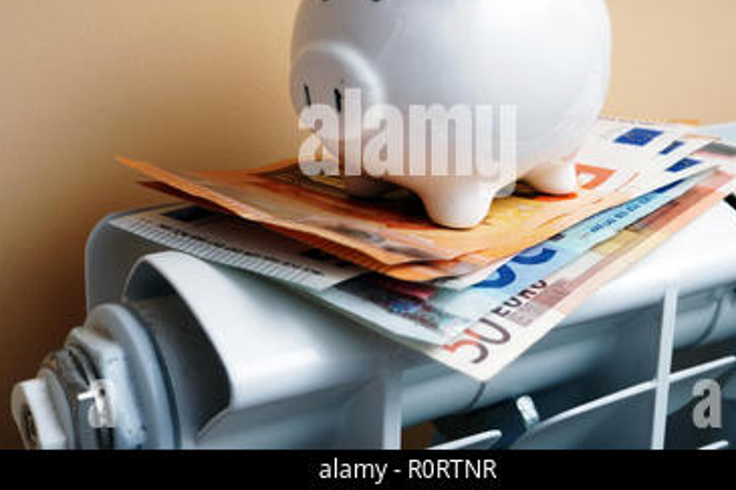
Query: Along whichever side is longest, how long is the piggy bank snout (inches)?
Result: 1.2
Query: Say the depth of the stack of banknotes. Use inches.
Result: 16.4
